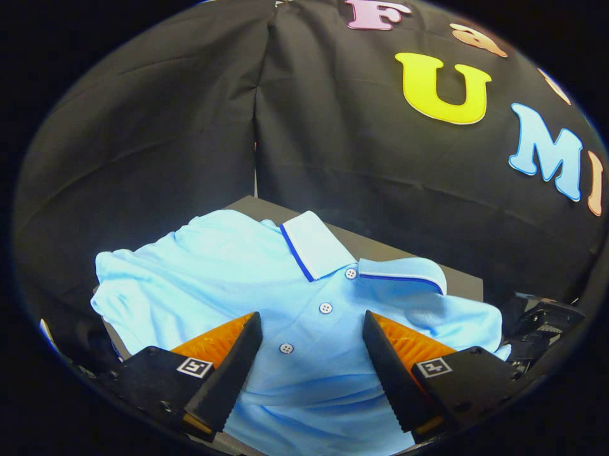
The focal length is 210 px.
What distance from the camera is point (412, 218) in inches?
26.39

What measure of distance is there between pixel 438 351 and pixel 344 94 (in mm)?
735

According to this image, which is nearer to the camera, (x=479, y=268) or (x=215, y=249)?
(x=215, y=249)

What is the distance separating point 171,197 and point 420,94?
2.803ft

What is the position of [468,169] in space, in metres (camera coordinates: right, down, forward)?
(0.508, -0.222, 0.476)

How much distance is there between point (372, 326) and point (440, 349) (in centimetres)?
5.2

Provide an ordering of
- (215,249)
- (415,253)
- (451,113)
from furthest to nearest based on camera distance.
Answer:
(415,253) > (451,113) > (215,249)

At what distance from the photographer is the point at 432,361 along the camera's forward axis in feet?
0.188

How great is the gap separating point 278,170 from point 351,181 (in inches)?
10.48

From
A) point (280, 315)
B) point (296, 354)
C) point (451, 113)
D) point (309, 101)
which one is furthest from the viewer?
point (309, 101)

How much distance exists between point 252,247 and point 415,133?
0.623m

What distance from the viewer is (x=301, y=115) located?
59.9 centimetres

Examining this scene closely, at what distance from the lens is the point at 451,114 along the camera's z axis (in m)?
0.419

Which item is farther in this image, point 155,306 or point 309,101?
point 309,101

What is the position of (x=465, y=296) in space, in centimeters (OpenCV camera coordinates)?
(17.3, 8.2, 16.1)

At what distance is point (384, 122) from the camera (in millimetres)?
546

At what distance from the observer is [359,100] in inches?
20.80

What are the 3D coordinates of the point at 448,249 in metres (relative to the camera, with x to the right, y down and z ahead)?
(0.537, 0.085, 0.637)

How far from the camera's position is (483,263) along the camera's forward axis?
559mm

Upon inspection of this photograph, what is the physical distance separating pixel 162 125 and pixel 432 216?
0.922 m

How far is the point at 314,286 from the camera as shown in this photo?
0.174m

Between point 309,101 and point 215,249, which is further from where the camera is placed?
point 309,101

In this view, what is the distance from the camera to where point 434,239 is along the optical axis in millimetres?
658
